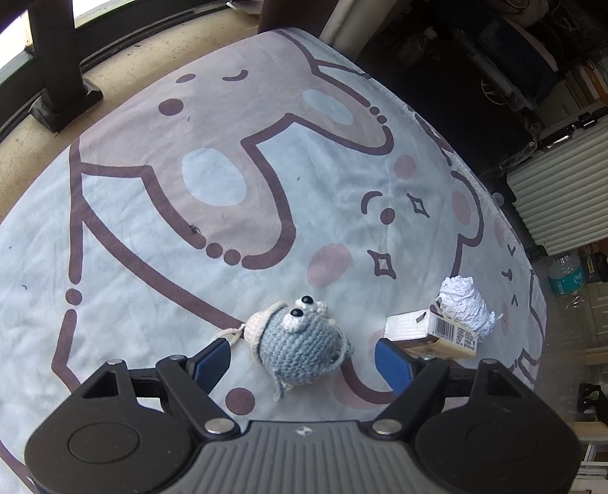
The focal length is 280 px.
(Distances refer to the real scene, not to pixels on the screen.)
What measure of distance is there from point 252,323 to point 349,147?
0.212 m

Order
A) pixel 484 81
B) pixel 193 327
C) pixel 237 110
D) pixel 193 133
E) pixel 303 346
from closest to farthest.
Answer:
pixel 303 346 → pixel 193 327 → pixel 193 133 → pixel 237 110 → pixel 484 81

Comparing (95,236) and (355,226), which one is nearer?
(95,236)

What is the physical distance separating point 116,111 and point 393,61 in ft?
2.118

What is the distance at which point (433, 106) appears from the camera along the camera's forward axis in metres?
0.557

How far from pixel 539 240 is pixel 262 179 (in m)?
0.960

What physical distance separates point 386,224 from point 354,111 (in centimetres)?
15.2

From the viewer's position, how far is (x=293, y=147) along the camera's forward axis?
25.0cm

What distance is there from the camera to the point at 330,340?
0.556 ft

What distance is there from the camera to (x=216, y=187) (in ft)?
0.699

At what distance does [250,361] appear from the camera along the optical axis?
194mm

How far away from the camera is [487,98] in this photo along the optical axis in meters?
0.464

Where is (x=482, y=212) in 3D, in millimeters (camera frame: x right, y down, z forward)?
(269, -98, 356)

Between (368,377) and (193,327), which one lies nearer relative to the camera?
(193,327)

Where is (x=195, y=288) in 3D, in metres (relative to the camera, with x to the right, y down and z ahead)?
(-0.076, 0.008, 0.191)

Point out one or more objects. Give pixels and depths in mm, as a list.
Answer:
- printed cloth (152,213): 190 mm

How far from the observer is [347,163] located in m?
0.270

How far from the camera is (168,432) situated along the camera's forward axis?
0.178ft
